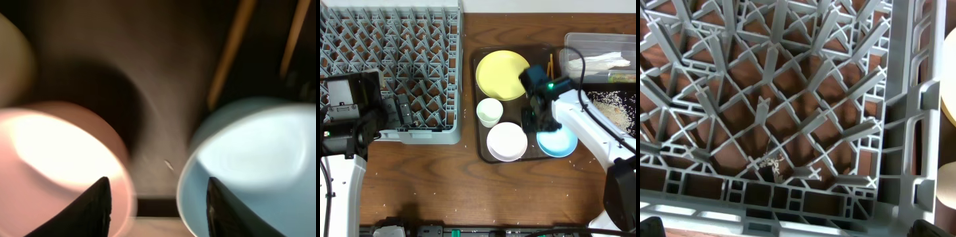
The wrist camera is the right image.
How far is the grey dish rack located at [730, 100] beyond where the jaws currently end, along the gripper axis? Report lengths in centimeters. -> 21.9
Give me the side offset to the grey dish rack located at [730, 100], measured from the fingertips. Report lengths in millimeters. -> left by 66
